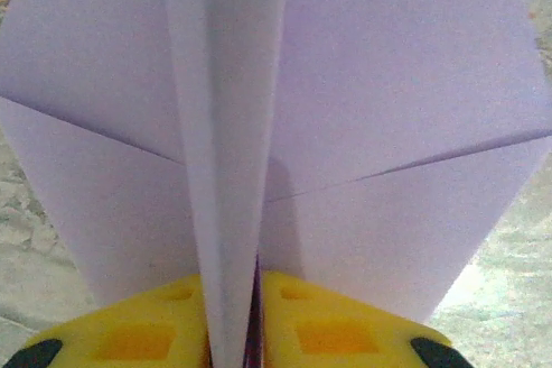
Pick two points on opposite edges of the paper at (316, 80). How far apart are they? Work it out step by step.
Actual size ≈ 10.2 cm
Edge pixels: (21, 163), (527, 22)
Size in pixels = √((527 - 21)² + (163 - 22)²) = 525 px
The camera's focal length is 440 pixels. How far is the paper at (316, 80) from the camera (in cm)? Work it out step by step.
Distance from the camera = focal length × actual size / size in pixels = 440 × 10.2 / 525 = 8.5 cm
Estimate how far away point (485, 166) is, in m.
0.09
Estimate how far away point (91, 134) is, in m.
0.08
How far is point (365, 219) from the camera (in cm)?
8.7
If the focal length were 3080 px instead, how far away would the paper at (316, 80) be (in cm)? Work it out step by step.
Distance from the camera = focal length × actual size / size in pixels = 3080 × 10.2 / 525 = 59.8 cm
